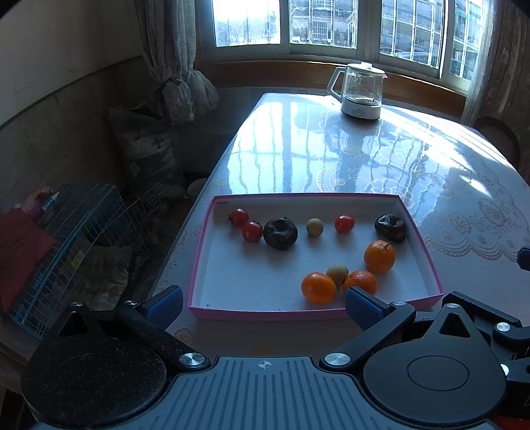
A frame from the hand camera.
> If the camera pans left, will the orange fruit at (380,256) drift toward the middle of the frame?
no
> Which way would a fan aimed from the tomato at (252,230) at the dark fruit at (391,226) push the air, right or left as seen by the camera?
right
> If the camera swivels sideways, in which direction, right or left, is the orange fruit at (380,256) lost before it is ever centred?
left
